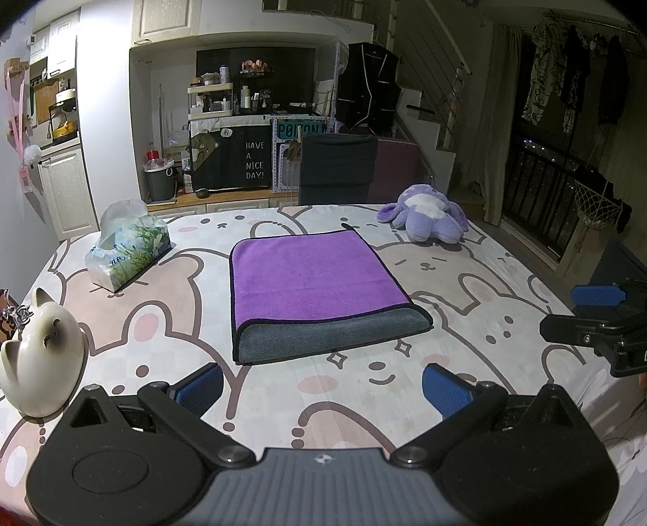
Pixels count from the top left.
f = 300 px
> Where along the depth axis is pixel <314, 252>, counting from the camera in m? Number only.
0.6
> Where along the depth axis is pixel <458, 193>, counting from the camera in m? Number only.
2.8
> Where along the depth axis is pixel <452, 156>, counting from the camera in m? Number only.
2.3
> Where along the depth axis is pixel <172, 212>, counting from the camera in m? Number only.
2.1
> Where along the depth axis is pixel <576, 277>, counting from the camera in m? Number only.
1.9
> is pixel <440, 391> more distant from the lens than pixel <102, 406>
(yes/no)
Yes.
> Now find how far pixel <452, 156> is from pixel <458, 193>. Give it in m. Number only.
0.6
